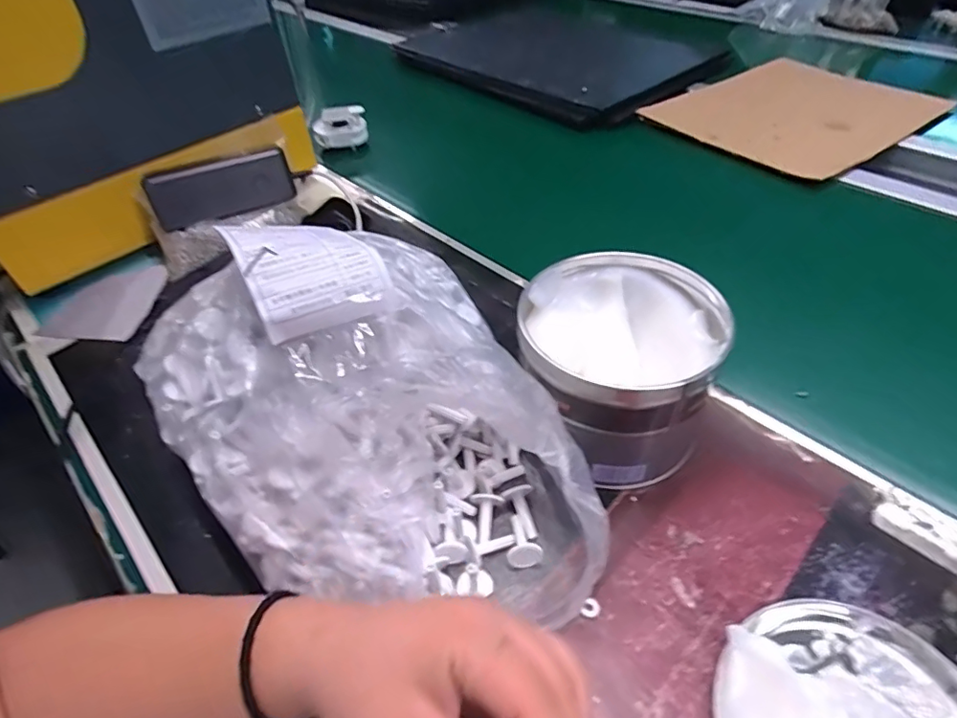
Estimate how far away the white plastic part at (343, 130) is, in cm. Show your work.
Opposite edges: (311, 128), (367, 128)
True span ≈ 7.8 cm
Span in pixels = 367 - 311 = 56 px
Focal length ≈ 530 px
Depth = focal length · true span / span in pixels = 530 · 7.8 / 56 = 73.8 cm
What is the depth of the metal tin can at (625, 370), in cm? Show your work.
Opposite edges: (624, 252), (624, 491)
True span ≈ 16.2 cm
Span in pixels = 491 - 252 = 239 px
Depth = focal length · true span / span in pixels = 530 · 16.2 / 239 = 35.9 cm
